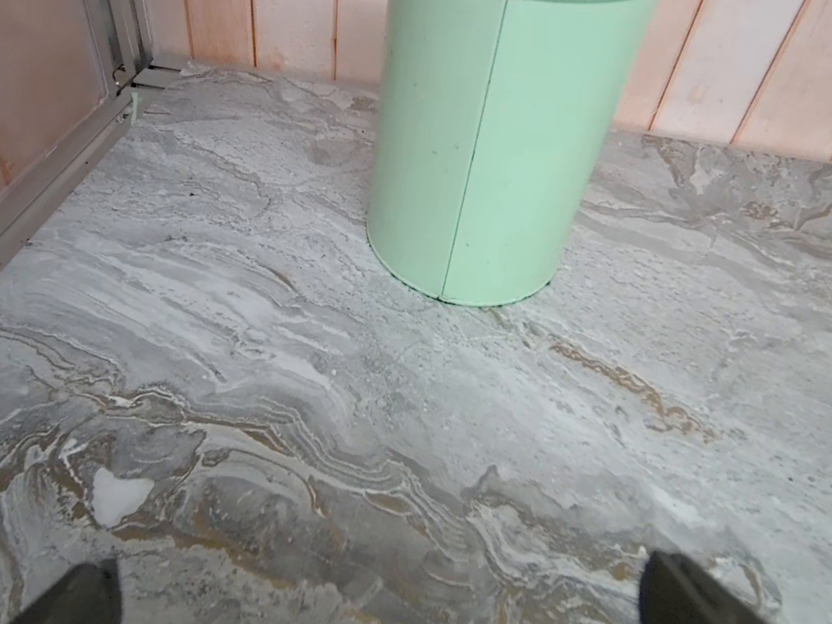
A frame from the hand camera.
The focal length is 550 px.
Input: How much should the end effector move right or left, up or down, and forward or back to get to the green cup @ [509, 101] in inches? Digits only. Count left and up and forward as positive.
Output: -1.8, 1.9, 5.3
